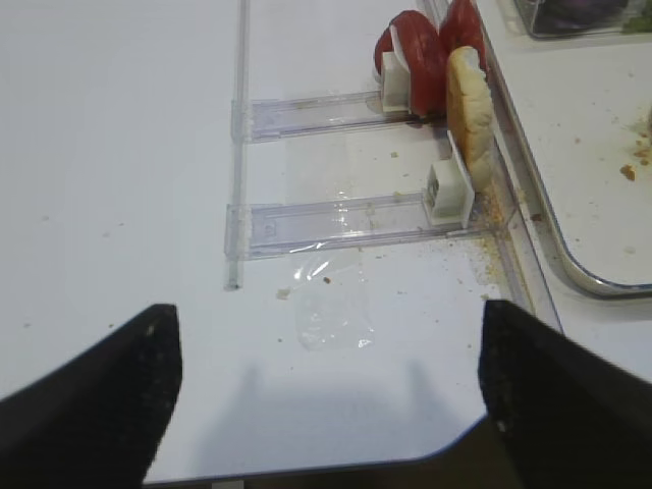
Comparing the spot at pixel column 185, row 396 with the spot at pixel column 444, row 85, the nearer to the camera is the spot at pixel column 185, row 396.
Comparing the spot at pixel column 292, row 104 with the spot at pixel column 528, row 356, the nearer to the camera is the spot at pixel column 528, row 356.
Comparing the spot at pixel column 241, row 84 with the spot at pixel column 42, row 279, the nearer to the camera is the spot at pixel column 42, row 279.
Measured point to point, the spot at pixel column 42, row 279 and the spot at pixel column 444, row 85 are 0.292 metres apart.
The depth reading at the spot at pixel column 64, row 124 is 0.400 metres.
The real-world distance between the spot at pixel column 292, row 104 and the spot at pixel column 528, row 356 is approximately 0.328 metres.
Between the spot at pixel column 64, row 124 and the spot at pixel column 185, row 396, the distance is 0.251 metres.
